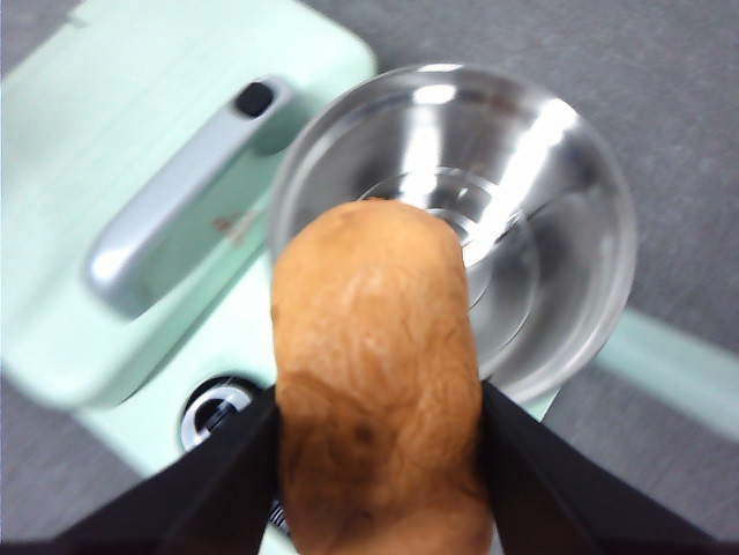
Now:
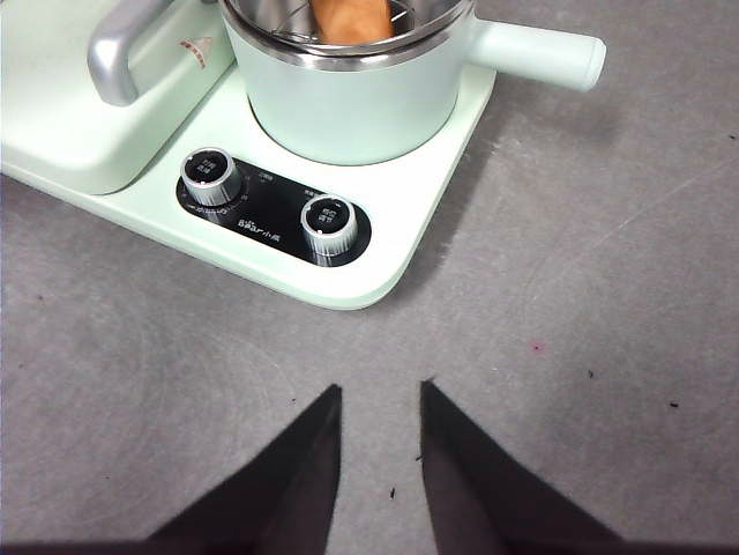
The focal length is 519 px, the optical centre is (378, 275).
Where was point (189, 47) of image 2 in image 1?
[226, 229]
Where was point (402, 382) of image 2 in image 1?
out of view
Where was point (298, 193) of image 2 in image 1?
hidden
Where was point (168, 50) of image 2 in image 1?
[193, 238]
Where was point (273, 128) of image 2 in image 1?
hidden
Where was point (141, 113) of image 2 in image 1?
[147, 328]
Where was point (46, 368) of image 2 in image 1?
out of view
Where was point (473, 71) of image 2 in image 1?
hidden
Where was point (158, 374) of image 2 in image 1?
out of view
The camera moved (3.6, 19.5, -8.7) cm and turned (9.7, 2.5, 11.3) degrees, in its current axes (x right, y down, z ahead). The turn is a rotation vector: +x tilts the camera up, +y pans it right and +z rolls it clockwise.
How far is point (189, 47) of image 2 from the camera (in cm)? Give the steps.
In image 1: (226, 229)
Lens distortion: small
Without the rotation = (226, 229) rotated by (-9.7, -2.5, -11.3) degrees = (203, 350)
Parallax in y = 350 - 47 = 303 px
Pixels from centre = 350 - 275 = 75 px
Depth = (focal length * move down - pixels from centre * move ahead) / parallax = (519 * 19.5 - 75 * (-8.7)) / 303 = (10120.5 - (-652.5)) / 303 = 10773 / 303 = 35.6 cm
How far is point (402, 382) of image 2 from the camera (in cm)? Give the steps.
In image 1: out of view, so can't triangulate
Estimated depth: about 34.0 cm
